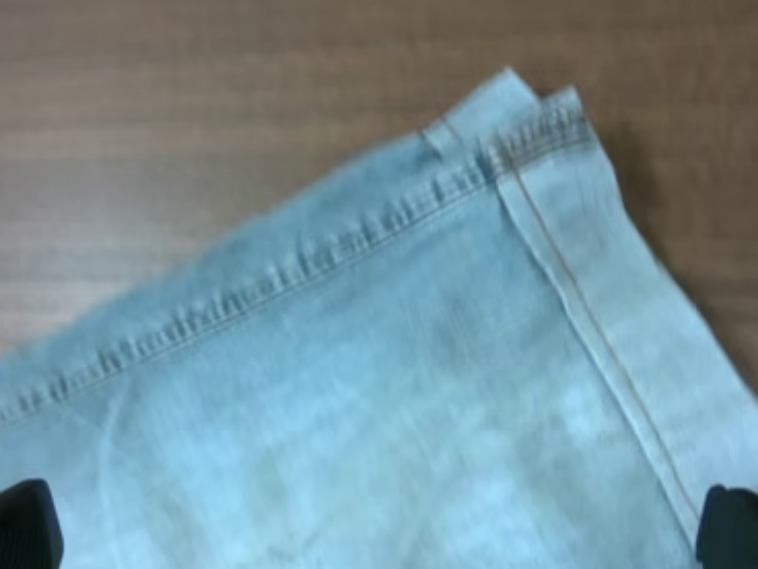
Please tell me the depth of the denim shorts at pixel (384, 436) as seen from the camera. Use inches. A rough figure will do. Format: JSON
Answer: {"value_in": 9}
